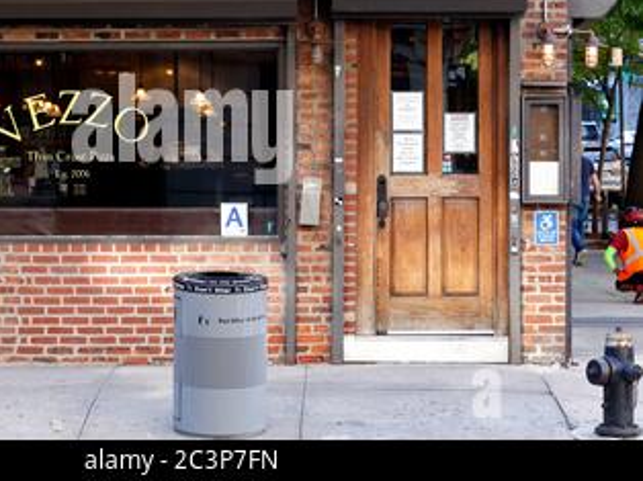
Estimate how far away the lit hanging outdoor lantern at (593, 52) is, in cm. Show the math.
Opposite edges: (592, 32), (590, 68)
Real size ~ 27.5 cm
Size in the image = sqrt((592 - 590)**2 + (68 - 32)**2) = 36 px
Focal length ~ 1420 px
Distance = focal length * real size / size in the image = 1420 * 27.5 / 36 = 1084.7 cm
